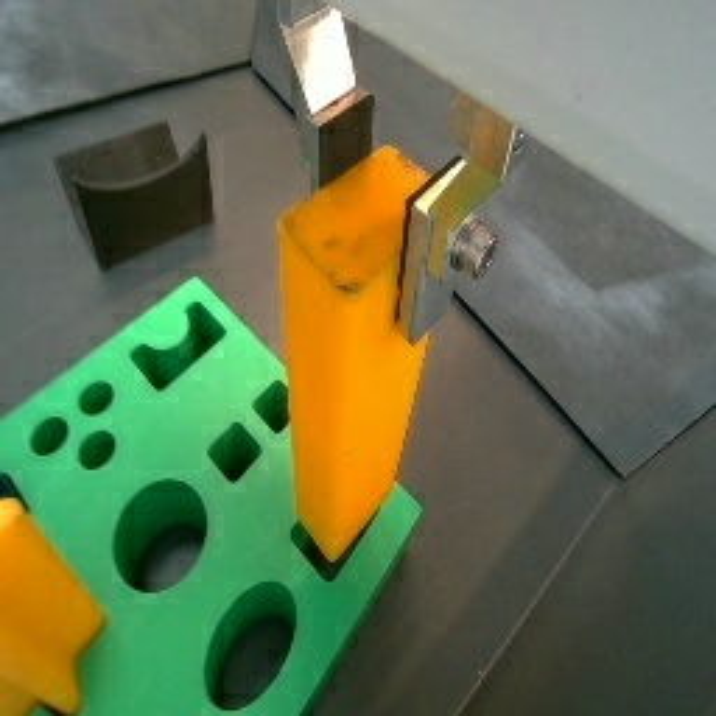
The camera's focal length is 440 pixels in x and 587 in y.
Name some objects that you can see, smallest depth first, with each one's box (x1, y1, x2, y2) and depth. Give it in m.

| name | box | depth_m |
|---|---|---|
| yellow plastic part | [280, 148, 428, 562] | 0.146 |
| yellow plastic part | [0, 498, 103, 716] | 0.190 |
| green board with holes | [0, 280, 420, 716] | 0.276 |
| black curved block | [56, 123, 213, 268] | 0.399 |

